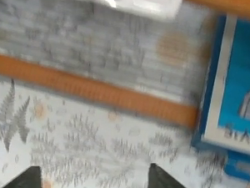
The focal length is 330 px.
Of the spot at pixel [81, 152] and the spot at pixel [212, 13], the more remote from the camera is the spot at pixel [212, 13].
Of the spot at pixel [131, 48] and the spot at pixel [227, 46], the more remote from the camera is the spot at pixel [131, 48].
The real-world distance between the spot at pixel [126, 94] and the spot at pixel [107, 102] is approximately 2.1 centimeters.
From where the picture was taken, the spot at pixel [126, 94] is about 33.2 centimeters away.
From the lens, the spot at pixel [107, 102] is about 32.9 centimeters away.
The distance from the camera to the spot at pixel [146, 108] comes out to 33.1 centimeters.
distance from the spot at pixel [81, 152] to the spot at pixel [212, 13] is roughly 21.8 centimeters
